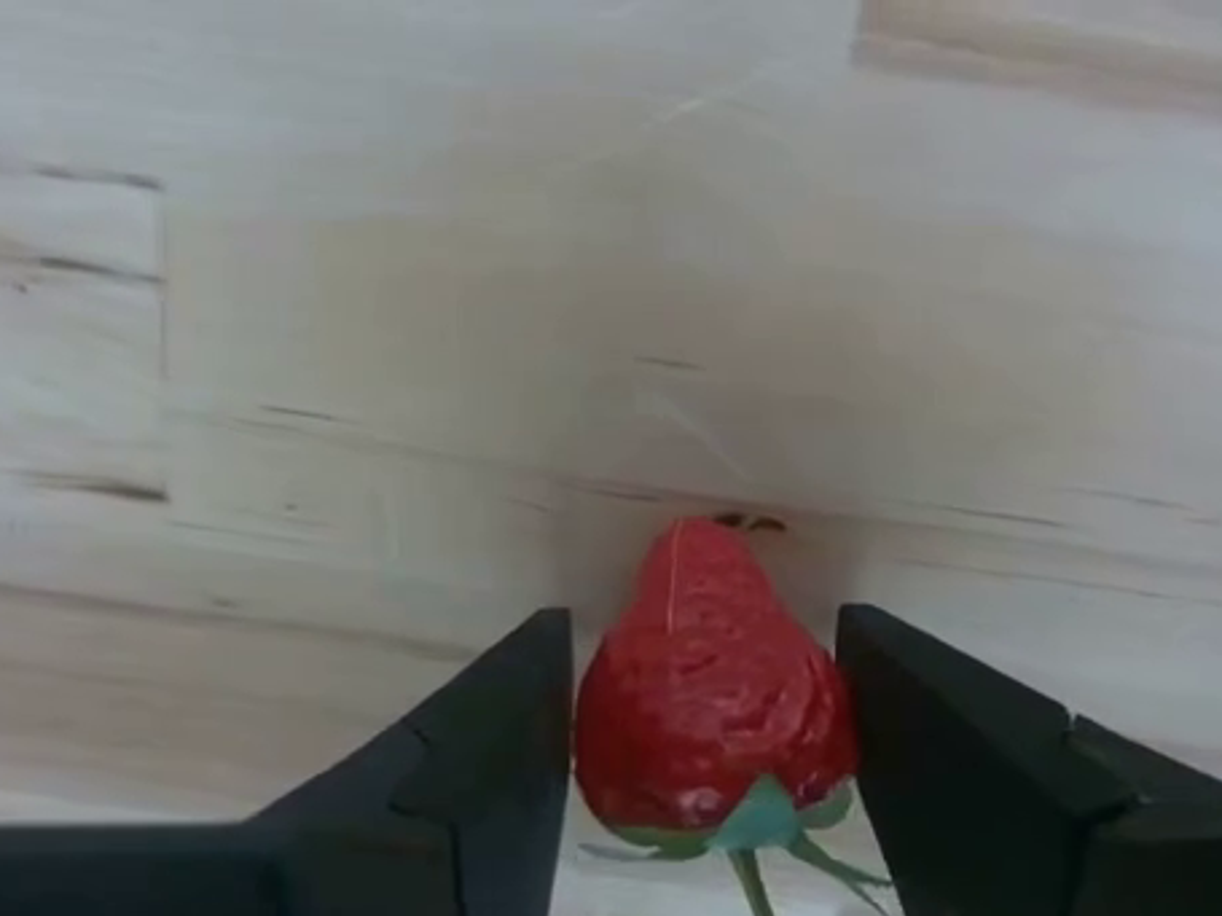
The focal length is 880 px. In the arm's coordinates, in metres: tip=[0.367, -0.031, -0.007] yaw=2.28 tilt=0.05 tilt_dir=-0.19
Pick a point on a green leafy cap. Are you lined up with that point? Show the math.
Green leafy cap: pixel (761, 817)
Where the gripper would land: (708, 637)
Gap right in the image ≈ 0.005 m
Gap up in the image ≈ -0.007 m
Image right, in the arm's axes = (cos(yaw), sin(yaw)) = (cos(2.28), sin(2.28)) = (-0.651, 0.759)
Image up, in the arm's axes = (-sin(yaw), cos(yaw)) = (-0.759, -0.651)
Move = gap right × image right + gap up × image up = 0.005 × (-0.651, 0.759) + (-0.007) × (-0.759, -0.651) = (0.002, 0.008) m
Goal = tip + move = (0.367, -0.031) + (0.002, 0.008) = (0.369, -0.023) m
Length of the move = √(0.002² + 0.008²) = 0.008 m
Lined up (within 0.02 m)? 0.008 < 0.02, so yes
